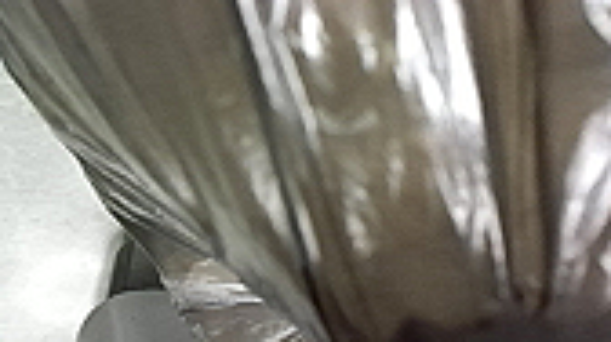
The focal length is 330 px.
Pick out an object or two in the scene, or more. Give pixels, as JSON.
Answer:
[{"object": "rounded grey housing", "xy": [136, 318]}, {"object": "glossy brownish trash bag", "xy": [365, 172]}]

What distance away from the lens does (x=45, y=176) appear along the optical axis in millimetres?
420

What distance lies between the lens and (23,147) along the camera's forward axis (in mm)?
405

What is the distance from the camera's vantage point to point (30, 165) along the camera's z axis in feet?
1.349

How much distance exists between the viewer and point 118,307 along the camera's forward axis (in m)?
0.307

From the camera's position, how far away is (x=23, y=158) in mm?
407
